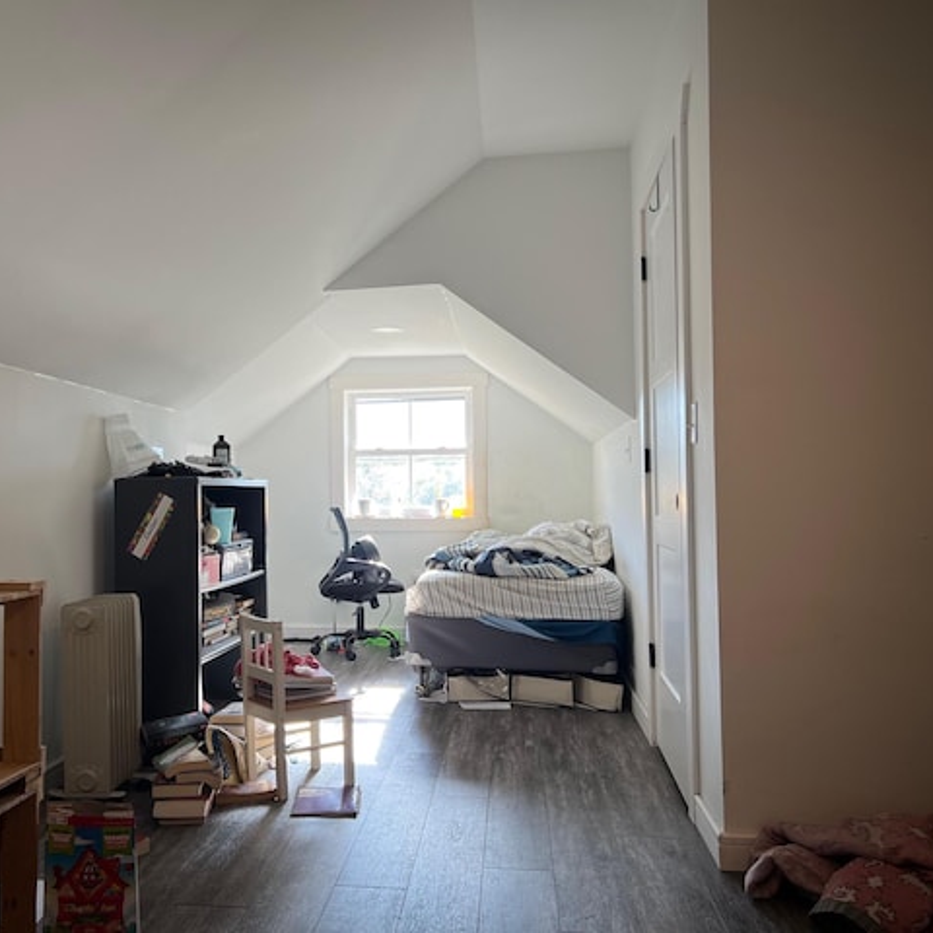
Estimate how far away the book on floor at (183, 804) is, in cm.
273.2
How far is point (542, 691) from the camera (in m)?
4.188
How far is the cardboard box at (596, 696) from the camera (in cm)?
409.8
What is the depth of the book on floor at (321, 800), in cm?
286.3
